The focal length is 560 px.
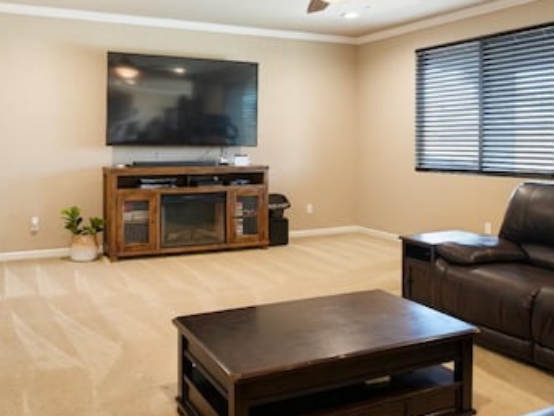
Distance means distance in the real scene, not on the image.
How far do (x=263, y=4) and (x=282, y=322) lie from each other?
3941mm

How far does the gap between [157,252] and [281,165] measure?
211cm

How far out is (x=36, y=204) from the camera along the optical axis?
19.1 feet

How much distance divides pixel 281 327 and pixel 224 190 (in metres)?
3.84

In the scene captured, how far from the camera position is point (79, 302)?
428 cm

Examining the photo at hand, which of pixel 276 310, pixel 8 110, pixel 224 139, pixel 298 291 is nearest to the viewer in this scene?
pixel 276 310

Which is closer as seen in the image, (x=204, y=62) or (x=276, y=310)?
(x=276, y=310)

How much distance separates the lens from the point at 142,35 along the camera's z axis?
6212mm

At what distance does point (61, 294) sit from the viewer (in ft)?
14.7

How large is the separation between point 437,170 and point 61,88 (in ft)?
14.2

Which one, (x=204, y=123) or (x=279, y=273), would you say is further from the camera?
(x=204, y=123)

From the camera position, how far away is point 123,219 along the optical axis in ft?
18.9

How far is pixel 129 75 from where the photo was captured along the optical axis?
236 inches

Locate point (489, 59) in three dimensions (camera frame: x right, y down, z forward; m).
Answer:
(2.22, -1.56, 5.85)

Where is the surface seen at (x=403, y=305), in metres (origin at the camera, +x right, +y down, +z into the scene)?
(0.63, 0.48, 2.86)

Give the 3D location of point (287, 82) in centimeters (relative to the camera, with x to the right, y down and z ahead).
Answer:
(13, -163, 715)

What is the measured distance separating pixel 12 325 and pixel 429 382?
8.93ft

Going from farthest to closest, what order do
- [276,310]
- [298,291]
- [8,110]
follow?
1. [8,110]
2. [298,291]
3. [276,310]

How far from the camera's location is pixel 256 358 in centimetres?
216

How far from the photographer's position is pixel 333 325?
2533 mm

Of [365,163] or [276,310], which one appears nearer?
[276,310]

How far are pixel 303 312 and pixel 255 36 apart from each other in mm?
4939

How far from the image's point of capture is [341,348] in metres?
2.27
